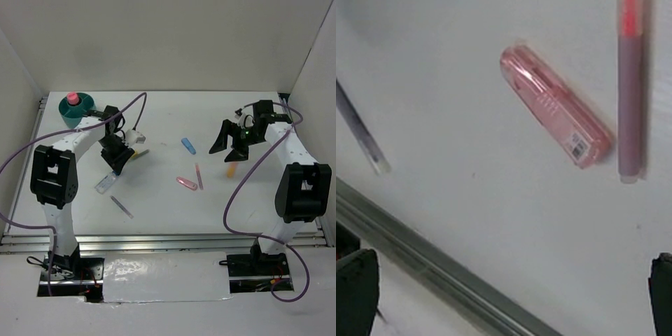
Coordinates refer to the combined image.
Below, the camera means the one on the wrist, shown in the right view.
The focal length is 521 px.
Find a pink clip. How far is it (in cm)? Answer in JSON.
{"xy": [555, 107], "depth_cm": 29.5}
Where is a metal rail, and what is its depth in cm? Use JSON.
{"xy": [470, 294], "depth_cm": 49.4}
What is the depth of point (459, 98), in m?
0.369
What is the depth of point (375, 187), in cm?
53.4
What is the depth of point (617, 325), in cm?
36.1
